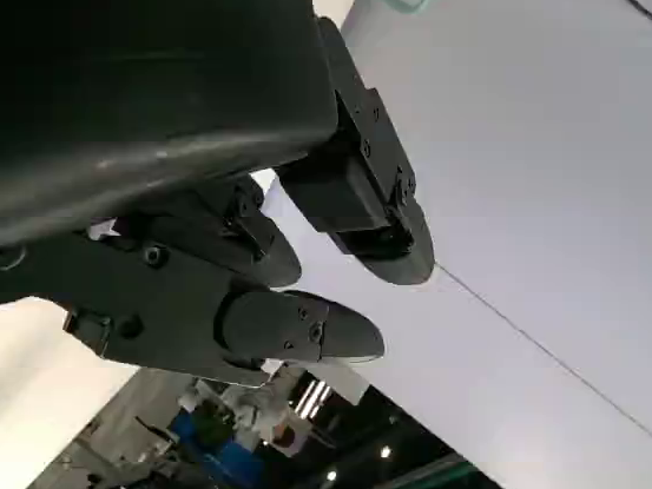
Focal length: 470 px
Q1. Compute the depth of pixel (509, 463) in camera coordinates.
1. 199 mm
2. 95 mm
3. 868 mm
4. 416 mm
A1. 3

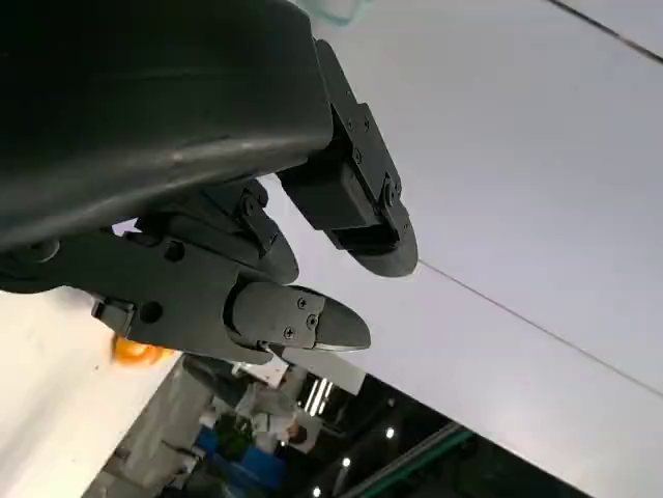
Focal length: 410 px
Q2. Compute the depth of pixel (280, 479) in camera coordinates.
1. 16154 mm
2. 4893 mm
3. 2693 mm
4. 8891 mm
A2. 2

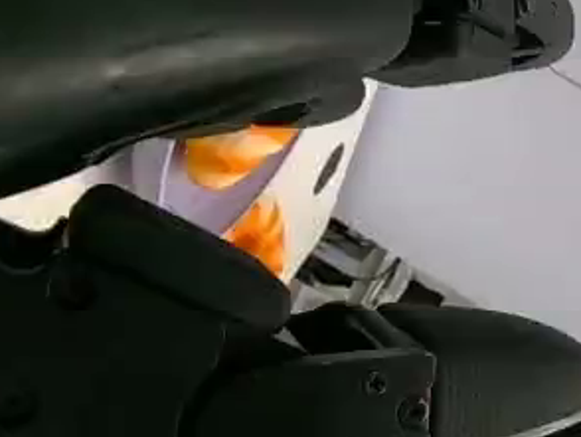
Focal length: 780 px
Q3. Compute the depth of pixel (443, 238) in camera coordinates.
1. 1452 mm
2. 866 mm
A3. 2

